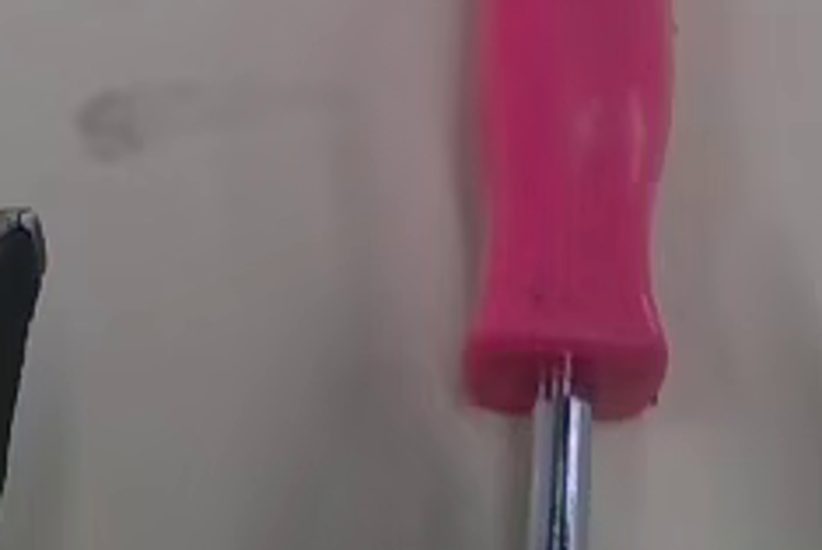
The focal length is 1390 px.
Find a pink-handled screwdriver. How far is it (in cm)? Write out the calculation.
Location: (575, 92)
Opposite edges: (470, 326), (659, 329)
Size in the image = √((659 - 470)² + (329 - 326)²) = 189 px
Real size ≈ 1.7 cm
Distance = focal length × real size / size in the image = 1390 × 1.7 / 189 = 12.5 cm
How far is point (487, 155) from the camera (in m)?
0.137
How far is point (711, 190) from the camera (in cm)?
14.5
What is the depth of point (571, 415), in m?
0.128
